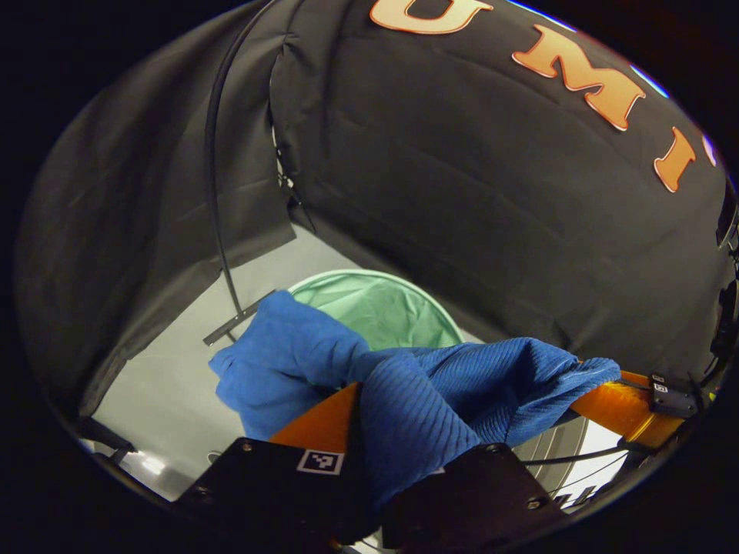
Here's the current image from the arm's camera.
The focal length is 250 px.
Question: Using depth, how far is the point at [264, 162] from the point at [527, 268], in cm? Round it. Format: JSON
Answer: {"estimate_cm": 94}

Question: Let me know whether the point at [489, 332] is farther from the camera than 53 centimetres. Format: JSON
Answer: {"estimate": true}

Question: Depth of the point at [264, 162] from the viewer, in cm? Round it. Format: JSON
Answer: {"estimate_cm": 69}

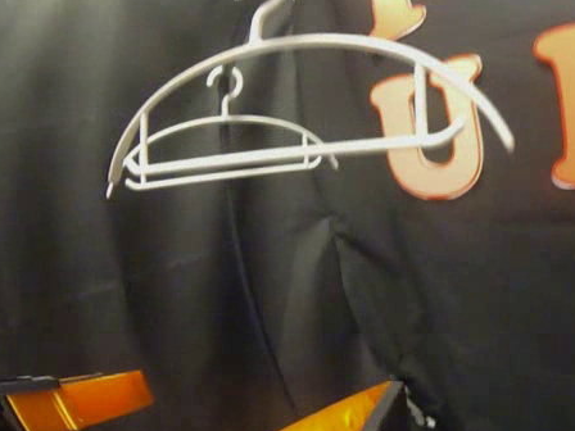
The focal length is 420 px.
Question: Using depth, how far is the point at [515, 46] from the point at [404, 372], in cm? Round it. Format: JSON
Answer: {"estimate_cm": 98}

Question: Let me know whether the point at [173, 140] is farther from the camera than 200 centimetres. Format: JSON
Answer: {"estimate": false}

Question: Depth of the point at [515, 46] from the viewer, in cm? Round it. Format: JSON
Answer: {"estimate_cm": 60}

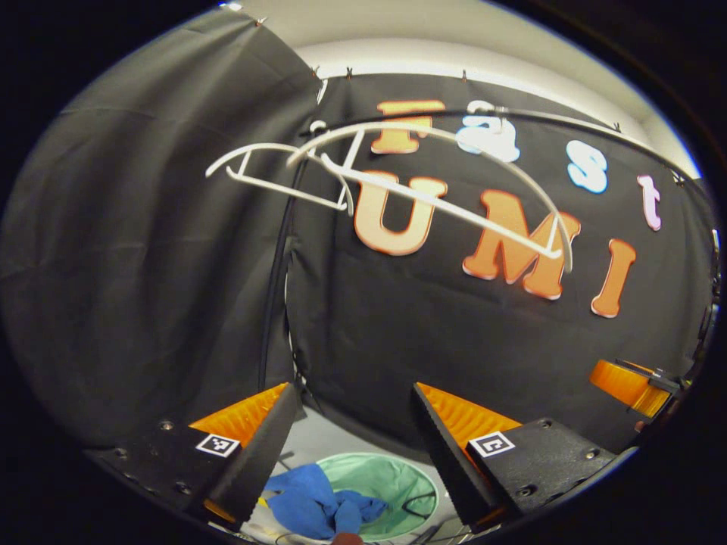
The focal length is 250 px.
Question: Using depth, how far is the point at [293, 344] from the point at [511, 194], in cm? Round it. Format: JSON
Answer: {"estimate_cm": 107}

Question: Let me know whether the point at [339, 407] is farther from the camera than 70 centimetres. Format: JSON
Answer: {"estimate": true}

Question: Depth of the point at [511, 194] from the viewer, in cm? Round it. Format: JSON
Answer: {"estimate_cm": 64}

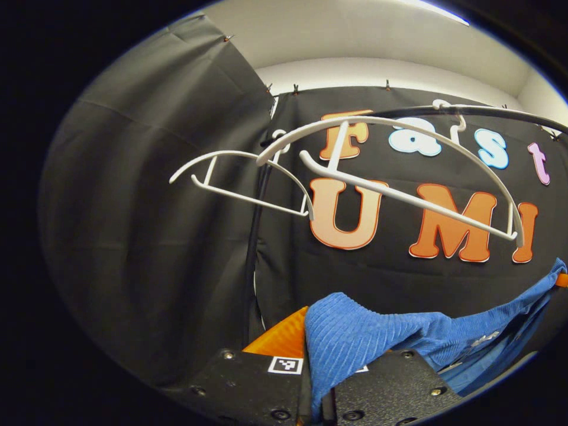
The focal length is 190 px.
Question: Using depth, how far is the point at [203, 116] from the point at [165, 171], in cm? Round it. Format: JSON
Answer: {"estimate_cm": 28}

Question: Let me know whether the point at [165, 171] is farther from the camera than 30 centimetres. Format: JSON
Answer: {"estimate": true}

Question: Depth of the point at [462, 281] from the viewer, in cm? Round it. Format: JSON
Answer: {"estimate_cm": 41}

